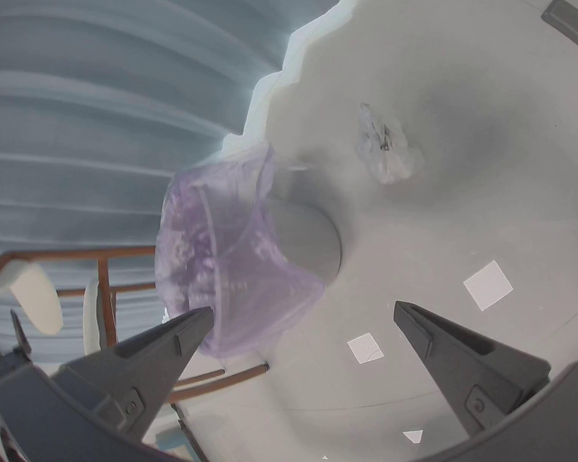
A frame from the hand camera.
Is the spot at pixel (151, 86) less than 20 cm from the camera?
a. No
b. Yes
a
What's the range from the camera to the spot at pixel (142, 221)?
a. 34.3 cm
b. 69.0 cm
b
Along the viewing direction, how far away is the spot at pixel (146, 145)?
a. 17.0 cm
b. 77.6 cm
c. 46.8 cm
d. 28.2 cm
c
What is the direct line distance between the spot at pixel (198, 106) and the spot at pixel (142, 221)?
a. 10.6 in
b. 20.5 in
b
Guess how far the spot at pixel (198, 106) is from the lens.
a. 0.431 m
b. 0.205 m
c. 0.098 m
a
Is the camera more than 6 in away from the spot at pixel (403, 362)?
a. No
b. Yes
b
